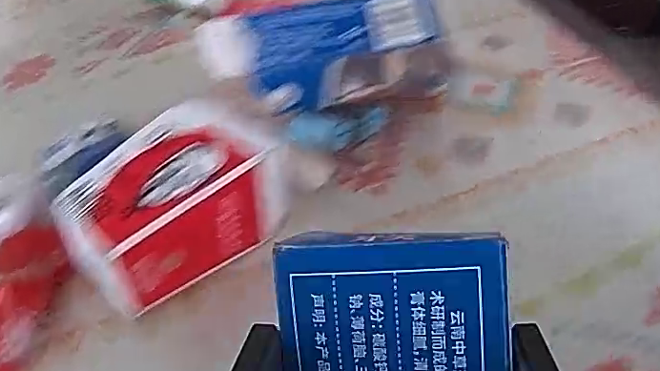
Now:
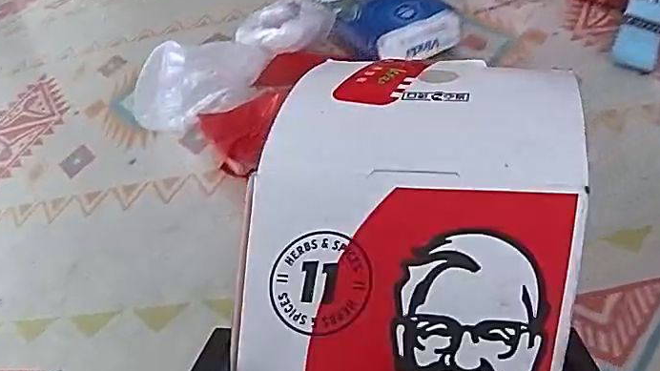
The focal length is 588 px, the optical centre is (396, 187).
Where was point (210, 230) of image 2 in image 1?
out of view
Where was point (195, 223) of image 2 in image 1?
out of view
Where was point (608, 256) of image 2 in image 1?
out of view
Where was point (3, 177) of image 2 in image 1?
out of view
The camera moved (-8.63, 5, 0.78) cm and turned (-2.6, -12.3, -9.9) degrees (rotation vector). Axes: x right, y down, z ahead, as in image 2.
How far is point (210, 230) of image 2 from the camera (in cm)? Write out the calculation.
Match in image 1: out of view, so can't triangulate
Depth: about 24.0 cm
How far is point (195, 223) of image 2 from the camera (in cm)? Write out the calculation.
Match in image 1: out of view, so can't triangulate
Depth: about 24.2 cm
